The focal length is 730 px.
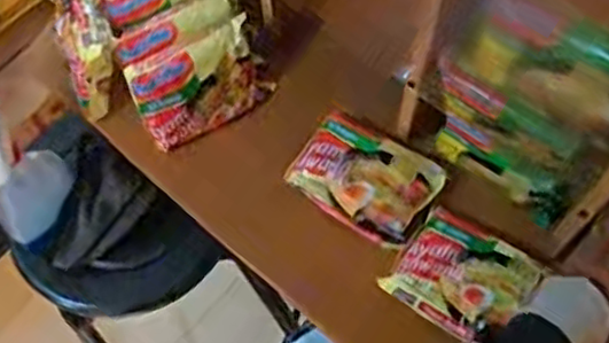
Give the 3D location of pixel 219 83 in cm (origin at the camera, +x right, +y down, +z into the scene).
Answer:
(-8.1, -8.4, 69.1)

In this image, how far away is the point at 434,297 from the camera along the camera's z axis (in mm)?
622

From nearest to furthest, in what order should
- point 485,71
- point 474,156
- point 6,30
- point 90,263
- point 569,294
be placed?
1. point 569,294
2. point 485,71
3. point 474,156
4. point 90,263
5. point 6,30

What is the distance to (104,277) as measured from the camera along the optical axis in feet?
2.62

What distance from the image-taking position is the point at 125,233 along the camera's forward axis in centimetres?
79.5

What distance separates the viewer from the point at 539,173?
24.07 inches

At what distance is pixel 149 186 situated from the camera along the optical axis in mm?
785

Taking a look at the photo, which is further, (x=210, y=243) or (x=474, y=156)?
(x=210, y=243)

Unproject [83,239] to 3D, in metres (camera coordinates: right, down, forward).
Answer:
(-0.239, 0.072, 0.789)

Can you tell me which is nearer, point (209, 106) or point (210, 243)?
point (209, 106)

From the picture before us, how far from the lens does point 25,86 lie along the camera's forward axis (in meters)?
1.33

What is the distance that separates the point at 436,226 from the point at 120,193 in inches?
13.47

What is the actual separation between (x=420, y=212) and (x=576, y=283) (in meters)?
0.23

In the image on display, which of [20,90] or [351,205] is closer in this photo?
[351,205]

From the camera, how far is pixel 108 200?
78.6 cm

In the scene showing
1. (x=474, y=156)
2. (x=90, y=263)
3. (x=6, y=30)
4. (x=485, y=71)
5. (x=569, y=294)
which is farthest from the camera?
(x=6, y=30)

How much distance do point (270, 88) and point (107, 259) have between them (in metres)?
0.26

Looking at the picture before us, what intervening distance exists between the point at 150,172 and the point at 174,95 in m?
0.11

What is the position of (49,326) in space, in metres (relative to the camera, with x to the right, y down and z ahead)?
(-0.540, 0.327, 1.563)

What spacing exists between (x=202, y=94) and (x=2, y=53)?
2.322 feet

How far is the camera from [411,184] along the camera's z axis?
665mm

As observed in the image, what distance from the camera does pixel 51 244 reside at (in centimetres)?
78.4

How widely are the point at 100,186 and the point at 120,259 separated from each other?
0.276 feet
